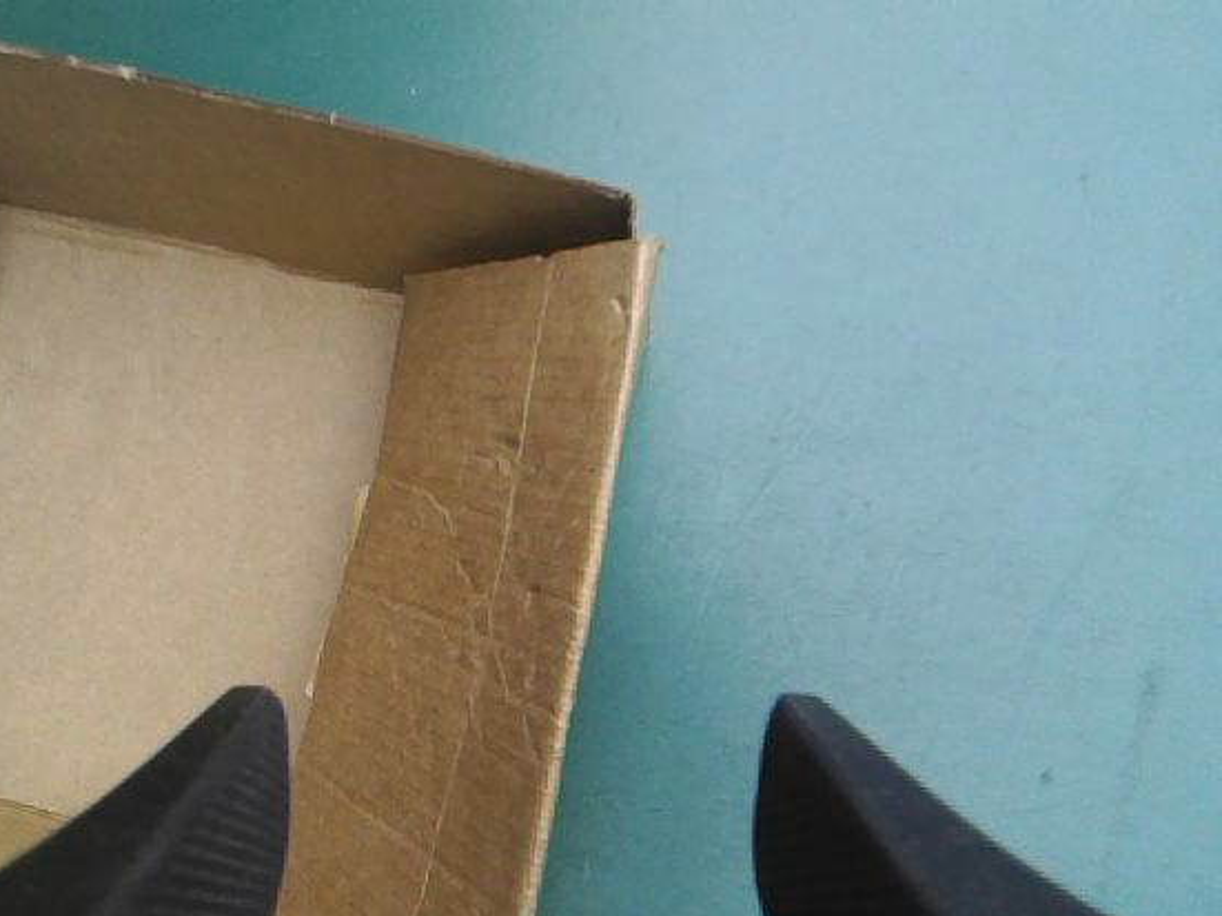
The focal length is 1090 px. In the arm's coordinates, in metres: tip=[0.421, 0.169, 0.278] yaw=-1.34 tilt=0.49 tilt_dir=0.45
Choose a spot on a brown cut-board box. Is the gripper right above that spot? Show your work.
Brown cut-board box: pixel (253, 387)
Going straight down, the gripper lands at: (587, 674)
Gap right in the picture ≈ -0.098 m
Gap up in the picture ≈ 0.081 m
Picture right, in the arm's axes = (cos(yaw), sin(yaw)) = (cos(-1.34), sin(-1.34)) = (0.229, -0.973)
Picture up, in the arm's axes = (-sin(yaw), cos(yaw)) = (0.973, 0.229)
Move = gap right × picture right + gap up × picture up = -0.098 × (0.229, -0.973) + 0.081 × (0.973, 0.229) = (0.056, 0.114) m
Target = tip + move = (0.421, 0.169) + (0.056, 0.114) = (0.477, 0.283) m
Distance to move = √(0.056² + 0.114²) = 0.127 m
Lined up (within 0.02 m)? 0.127 ≥ 0.02, so no
